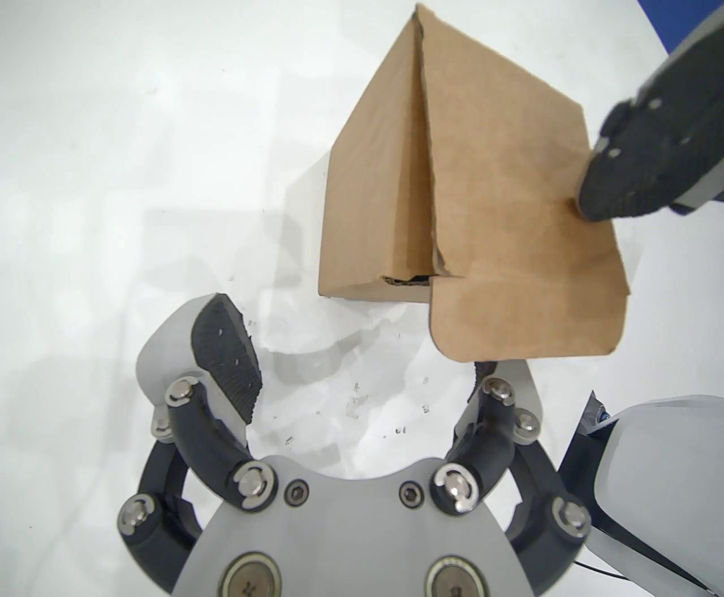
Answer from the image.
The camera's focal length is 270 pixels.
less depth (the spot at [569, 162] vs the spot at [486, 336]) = the spot at [486, 336]
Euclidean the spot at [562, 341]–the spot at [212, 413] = 9.8 cm
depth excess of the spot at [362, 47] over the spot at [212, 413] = 8.5 cm
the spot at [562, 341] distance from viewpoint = 7.4 cm
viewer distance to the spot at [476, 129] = 7.3 cm
